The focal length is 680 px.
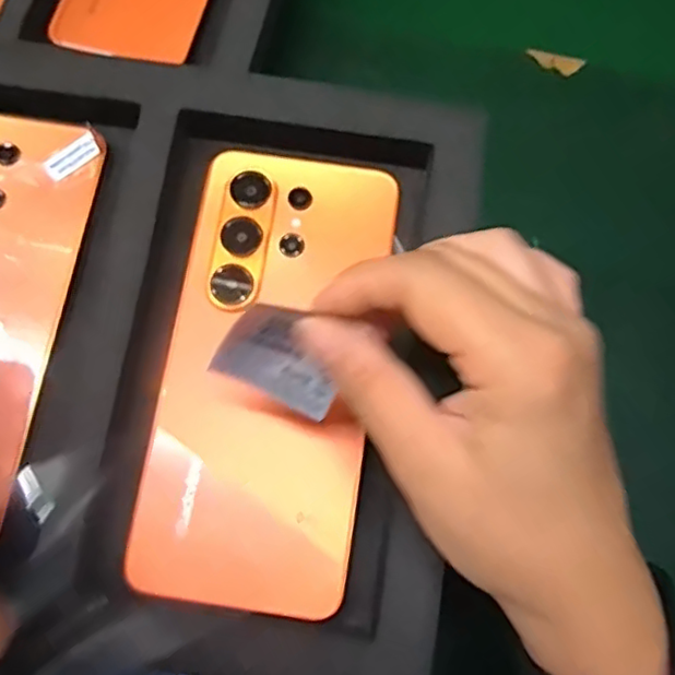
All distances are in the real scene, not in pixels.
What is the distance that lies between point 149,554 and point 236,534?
0.031 metres

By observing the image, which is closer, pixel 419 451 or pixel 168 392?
pixel 419 451

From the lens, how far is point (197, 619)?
0.236 meters

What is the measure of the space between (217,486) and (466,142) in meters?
0.164

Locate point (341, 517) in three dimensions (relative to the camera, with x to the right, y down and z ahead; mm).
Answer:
(1, 64, 244)

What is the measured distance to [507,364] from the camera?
0.167 m

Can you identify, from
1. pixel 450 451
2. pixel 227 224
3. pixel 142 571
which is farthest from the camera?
pixel 227 224

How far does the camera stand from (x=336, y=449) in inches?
9.85

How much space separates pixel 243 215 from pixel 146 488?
110mm

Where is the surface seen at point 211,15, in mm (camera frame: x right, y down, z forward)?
(-68, -172, 364)

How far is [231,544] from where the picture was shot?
0.796 ft

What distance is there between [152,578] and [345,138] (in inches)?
7.01

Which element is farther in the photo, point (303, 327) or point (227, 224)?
point (227, 224)

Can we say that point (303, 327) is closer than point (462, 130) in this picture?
Yes

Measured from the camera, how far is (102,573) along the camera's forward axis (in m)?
0.235

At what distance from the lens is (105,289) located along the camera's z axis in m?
0.253

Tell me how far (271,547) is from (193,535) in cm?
2.8

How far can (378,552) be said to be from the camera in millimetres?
238

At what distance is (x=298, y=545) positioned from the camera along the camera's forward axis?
0.796ft

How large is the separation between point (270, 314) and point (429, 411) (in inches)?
2.17

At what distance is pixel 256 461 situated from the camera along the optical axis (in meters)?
0.251

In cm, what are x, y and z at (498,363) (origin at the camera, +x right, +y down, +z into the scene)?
(4.0, 0.6, 16.8)

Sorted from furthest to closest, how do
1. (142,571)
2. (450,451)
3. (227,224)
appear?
1. (227,224)
2. (142,571)
3. (450,451)
